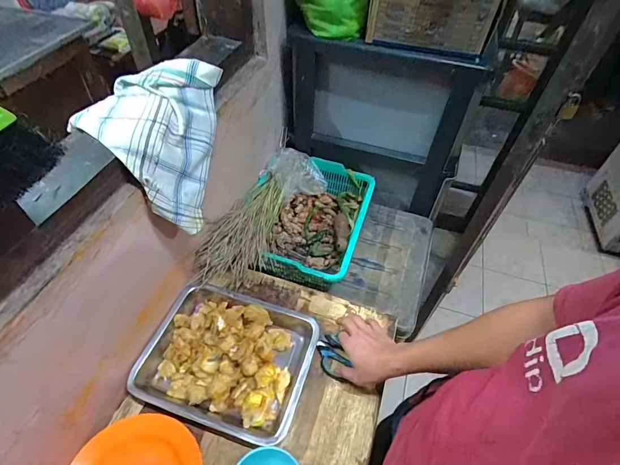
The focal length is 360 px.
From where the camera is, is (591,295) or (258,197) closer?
(591,295)

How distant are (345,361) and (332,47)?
29.02 inches

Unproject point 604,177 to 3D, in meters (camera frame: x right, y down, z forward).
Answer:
(1.838, -0.341, 2.242)

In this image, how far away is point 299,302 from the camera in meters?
0.794

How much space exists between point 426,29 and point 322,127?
14.17 inches

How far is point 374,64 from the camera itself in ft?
2.892

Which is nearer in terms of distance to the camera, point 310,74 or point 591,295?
point 591,295

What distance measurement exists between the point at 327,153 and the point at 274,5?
39.0 cm

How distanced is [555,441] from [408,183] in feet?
2.834

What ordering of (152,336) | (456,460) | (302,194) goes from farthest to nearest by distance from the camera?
(302,194), (152,336), (456,460)

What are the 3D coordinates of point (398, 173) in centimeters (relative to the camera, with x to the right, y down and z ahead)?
(25.6, -17.1, 103.8)

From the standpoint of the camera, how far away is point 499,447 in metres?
0.283

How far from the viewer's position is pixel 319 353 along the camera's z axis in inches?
28.26

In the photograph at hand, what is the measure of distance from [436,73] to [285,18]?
0.385 metres

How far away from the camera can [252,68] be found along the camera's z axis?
83.5cm

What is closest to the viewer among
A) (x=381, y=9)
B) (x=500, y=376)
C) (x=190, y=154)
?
(x=500, y=376)

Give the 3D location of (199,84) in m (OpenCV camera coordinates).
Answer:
(-0.202, -0.272, 0.660)

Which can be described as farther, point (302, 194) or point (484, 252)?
point (484, 252)

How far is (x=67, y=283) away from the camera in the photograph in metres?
0.454

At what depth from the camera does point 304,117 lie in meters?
1.025

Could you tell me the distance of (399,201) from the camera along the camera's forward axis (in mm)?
1076

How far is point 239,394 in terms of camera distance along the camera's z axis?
2.093ft

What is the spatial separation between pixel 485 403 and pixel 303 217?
72.7 centimetres
